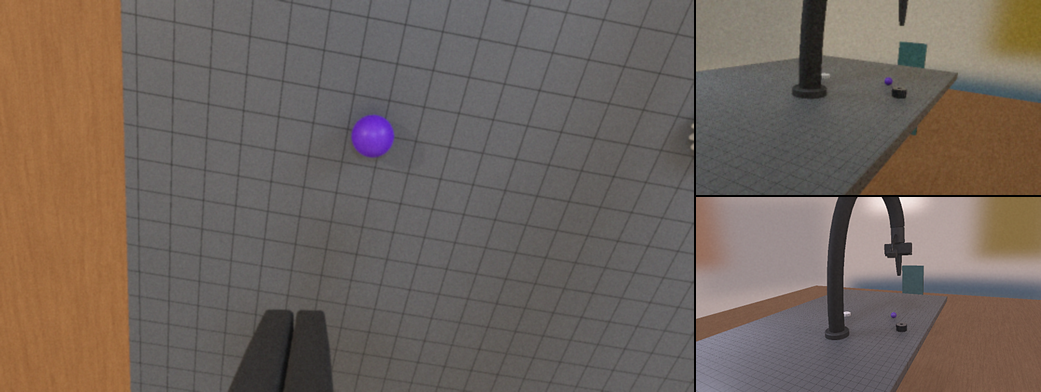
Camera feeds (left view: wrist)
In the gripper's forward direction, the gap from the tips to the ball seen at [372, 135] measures 6.4in.
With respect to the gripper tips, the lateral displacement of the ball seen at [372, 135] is 1.1in to the right.
